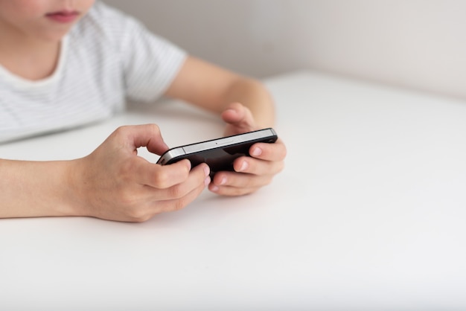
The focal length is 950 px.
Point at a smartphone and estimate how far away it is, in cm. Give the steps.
Pixel: (218, 150)
Edges: (157, 162), (278, 137)
Size in the image = √((278 - 157)² + (162 - 137)²) = 124 px
Real size ≈ 11.2 cm
Depth = focal length · real size / size in the image = 950 · 11.2 / 124 = 85.8 cm
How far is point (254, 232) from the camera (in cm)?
85.3
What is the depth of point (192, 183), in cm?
85.1
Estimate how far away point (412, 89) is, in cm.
124.2
